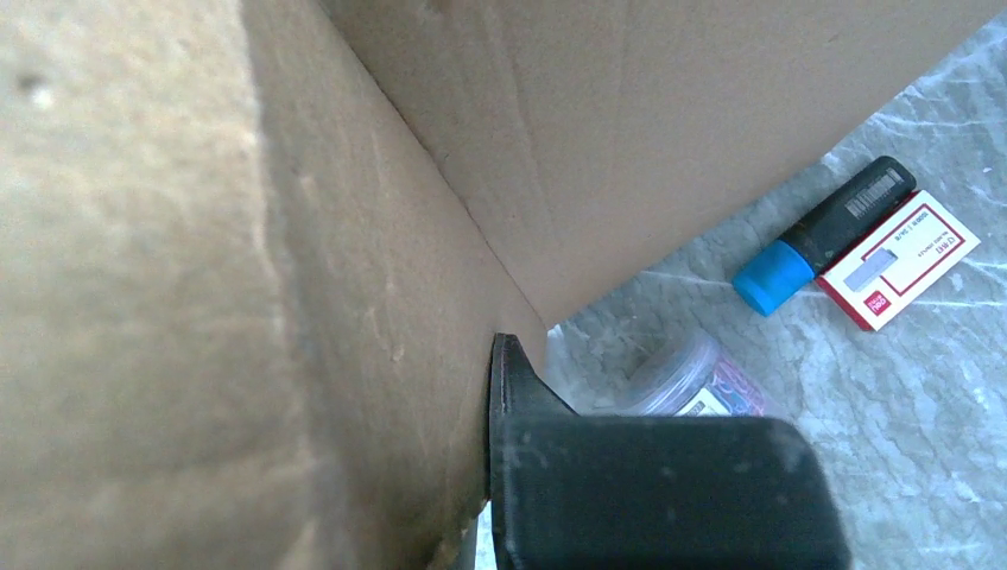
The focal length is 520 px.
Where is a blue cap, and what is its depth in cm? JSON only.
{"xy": [778, 272], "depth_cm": 26.5}
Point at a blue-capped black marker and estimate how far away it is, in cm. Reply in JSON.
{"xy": [812, 244], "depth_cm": 26.4}
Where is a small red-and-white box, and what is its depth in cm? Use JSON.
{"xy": [920, 240], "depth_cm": 25.7}
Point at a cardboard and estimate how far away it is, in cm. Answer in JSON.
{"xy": [609, 118], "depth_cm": 11.1}
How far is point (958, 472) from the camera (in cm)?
25.8
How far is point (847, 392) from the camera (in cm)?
26.8
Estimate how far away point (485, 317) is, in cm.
11.6
